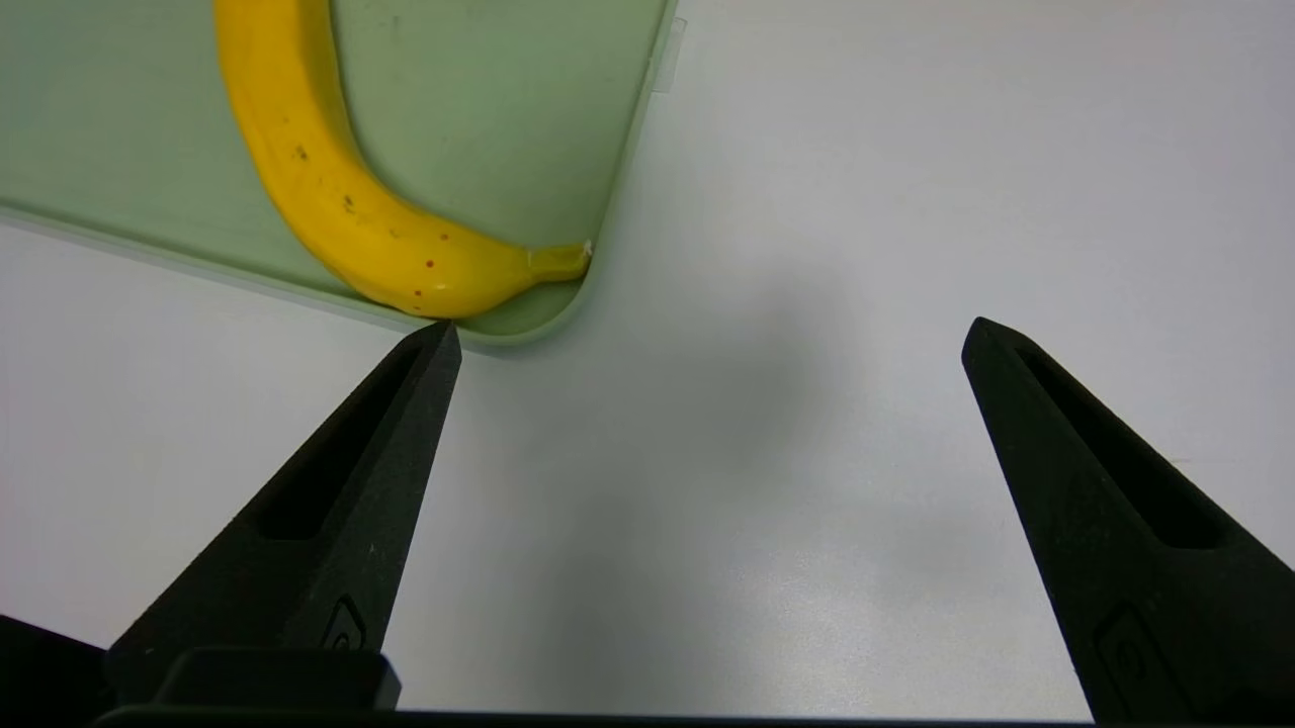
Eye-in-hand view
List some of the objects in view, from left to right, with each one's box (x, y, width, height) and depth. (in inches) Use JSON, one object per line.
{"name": "green tray", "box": [0, 0, 675, 345], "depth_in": 9.7}
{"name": "yellow banana", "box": [214, 0, 378, 318], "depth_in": 8.5}

